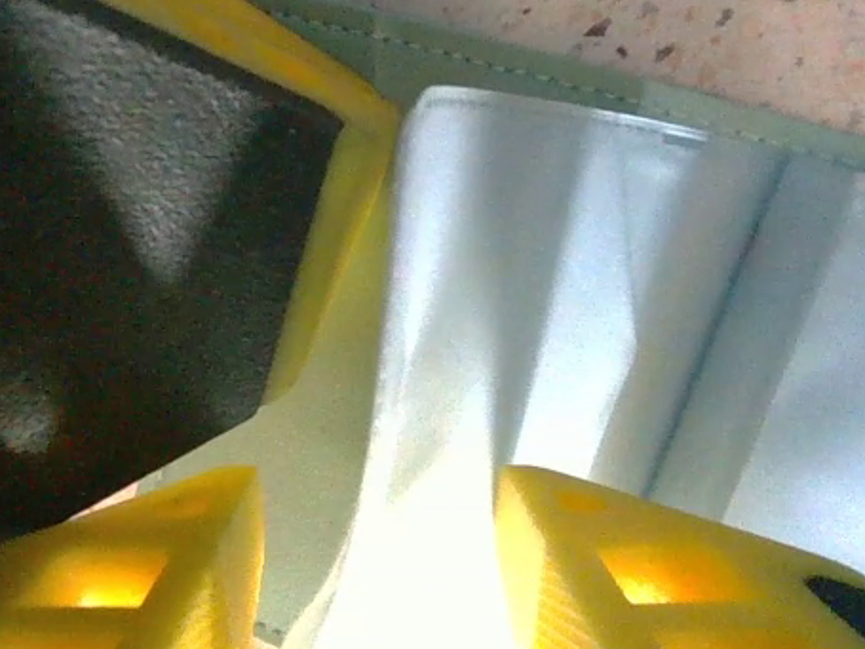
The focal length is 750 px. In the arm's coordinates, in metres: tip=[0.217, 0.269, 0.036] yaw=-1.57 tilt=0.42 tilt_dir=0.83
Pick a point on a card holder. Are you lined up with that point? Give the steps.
Card holder: pixel (516, 56)
Going straight down, the gripper lands at: (429, 413)
Error right in the image ≈ 0.012 m
Error up in the image ≈ 0.055 m
Image right, in the arm's axes = (cos(yaw), sin(yaw)) = (cos(-1.57), sin(-1.57)) = (0.001, -1.000)
Image up, in the arm's axes = (-sin(yaw), cos(yaw)) = (1.000, 0.001)
Move = error right × image right + error up × image up = 0.012 × (0.001, -1.000) + 0.055 × (1.000, 0.001) = (0.055, -0.012) m
Goal = tip + move = (0.217, 0.269) + (0.055, -0.012) = (0.272, 0.257) m
Length of the move = √(0.055² + (-0.012)²) = 0.056 m
Lined up (within 0.02 m)? 0.056 ≥ 0.02, so no
